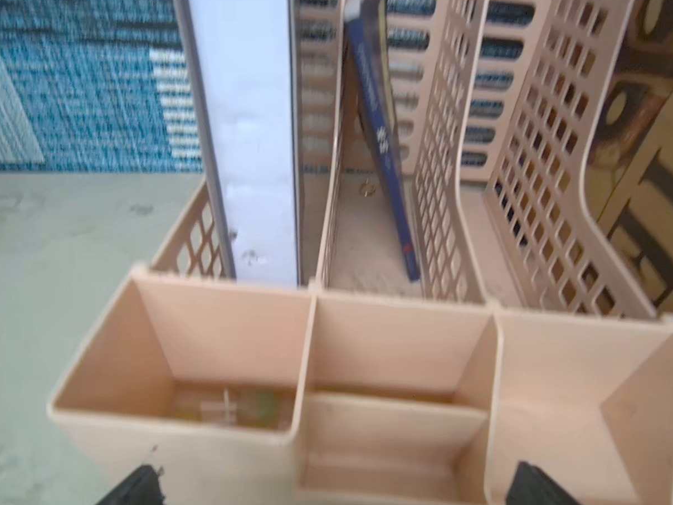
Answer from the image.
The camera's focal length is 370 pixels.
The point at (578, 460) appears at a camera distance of 18.3 centimeters.
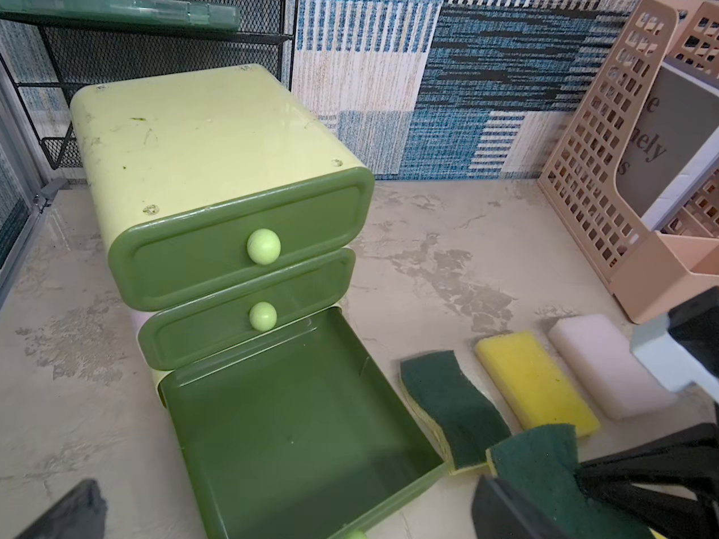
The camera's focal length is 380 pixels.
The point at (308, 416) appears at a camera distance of 37.8 centimeters.
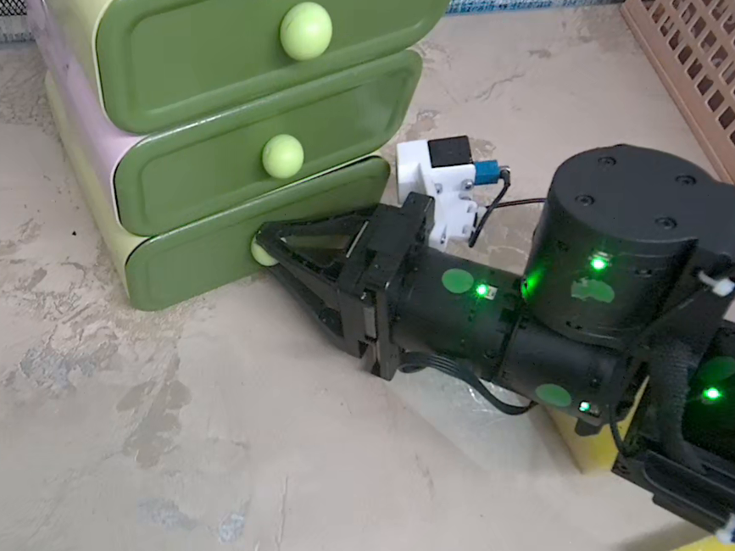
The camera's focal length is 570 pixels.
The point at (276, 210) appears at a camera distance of 36.9 centimeters.
